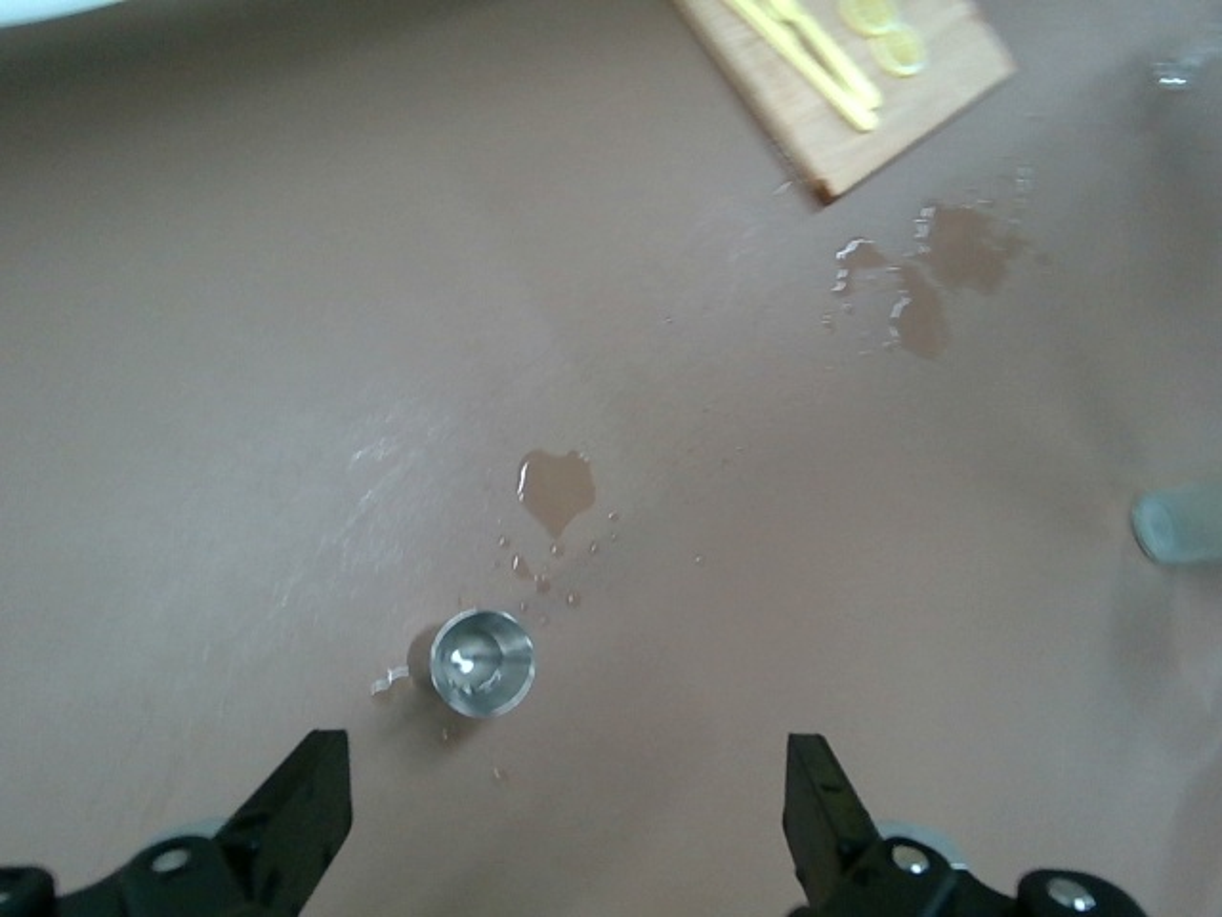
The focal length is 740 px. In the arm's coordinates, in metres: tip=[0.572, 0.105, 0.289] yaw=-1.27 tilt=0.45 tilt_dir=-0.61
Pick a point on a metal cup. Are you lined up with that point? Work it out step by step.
Metal cup: pixel (482, 660)
Where the gripper would land: (449, 676)
Offset right in the picture ≈ 0.016 m
Offset up in the picture ≈ 0.007 m
Picture right, in the arm's axes = (cos(yaw), sin(yaw)) = (cos(-1.27), sin(-1.27)) = (0.296, -0.955)
Picture up, in the arm's axes = (-sin(yaw), cos(yaw)) = (0.955, 0.296)
Move = offset right * picture right + offset up * picture up = 0.016 * (0.296, -0.955) + 0.007 * (0.955, 0.296) = (0.011, -0.013) m
Goal = tip + move = (0.572, 0.105) + (0.011, -0.013) = (0.583, 0.092) m
Distance to move = sqrt(0.011^2 + (-0.013)^2) = 0.017 m
Lined up (within 0.02 m)? 0.017 < 0.02, so yes
